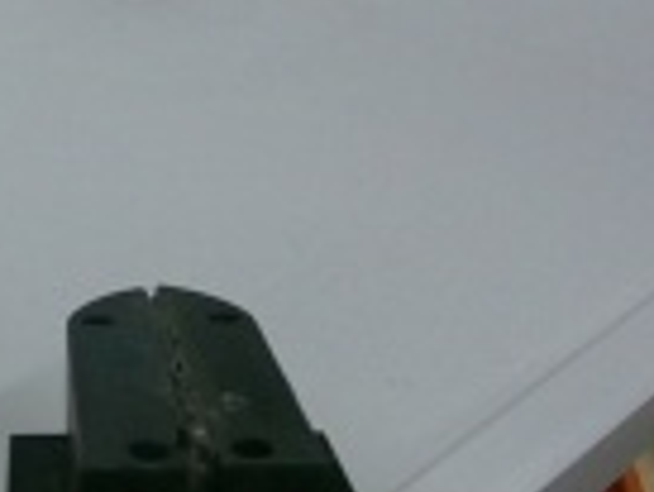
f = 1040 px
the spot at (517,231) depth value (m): 0.143
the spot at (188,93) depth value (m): 0.176
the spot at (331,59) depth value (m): 0.192
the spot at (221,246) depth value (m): 0.132
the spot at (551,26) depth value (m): 0.212
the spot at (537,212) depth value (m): 0.149
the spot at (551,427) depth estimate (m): 0.100
